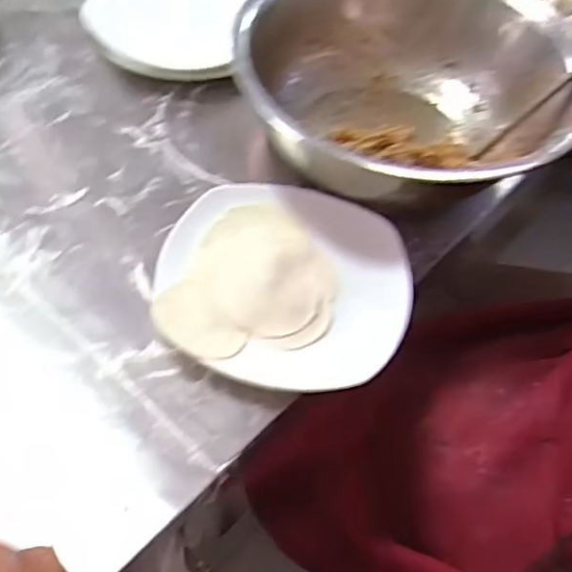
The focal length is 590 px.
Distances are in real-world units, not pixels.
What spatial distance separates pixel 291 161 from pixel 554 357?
0.272 meters

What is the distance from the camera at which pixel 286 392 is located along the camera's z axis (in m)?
0.415

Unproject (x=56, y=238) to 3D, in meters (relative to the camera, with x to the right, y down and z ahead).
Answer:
(-0.185, -0.039, 0.468)

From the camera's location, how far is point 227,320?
0.421 m

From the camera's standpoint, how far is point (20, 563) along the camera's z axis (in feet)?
0.764

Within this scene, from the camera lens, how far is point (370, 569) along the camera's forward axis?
0.535 meters

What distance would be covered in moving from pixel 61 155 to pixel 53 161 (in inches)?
0.40

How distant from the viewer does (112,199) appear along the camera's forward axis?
0.504 metres

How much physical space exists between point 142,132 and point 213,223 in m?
0.147

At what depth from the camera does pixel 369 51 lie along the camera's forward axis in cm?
65.2

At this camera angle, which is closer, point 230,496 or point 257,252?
point 257,252

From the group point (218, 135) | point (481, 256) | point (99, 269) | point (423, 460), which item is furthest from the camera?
point (481, 256)

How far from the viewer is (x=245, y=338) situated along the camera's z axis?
0.418 m

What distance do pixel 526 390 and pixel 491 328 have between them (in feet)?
0.265

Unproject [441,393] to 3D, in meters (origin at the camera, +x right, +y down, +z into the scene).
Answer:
(0.134, 0.096, 0.537)

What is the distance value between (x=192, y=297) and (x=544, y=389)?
29.3 centimetres

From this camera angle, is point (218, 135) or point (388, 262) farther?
point (218, 135)

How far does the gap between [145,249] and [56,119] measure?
0.607ft

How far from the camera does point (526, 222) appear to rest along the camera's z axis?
708mm

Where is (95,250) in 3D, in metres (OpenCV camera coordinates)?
(-0.151, -0.028, 0.464)

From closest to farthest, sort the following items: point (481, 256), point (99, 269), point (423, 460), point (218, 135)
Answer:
point (99, 269)
point (423, 460)
point (218, 135)
point (481, 256)

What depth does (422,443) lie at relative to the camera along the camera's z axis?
20.71 inches
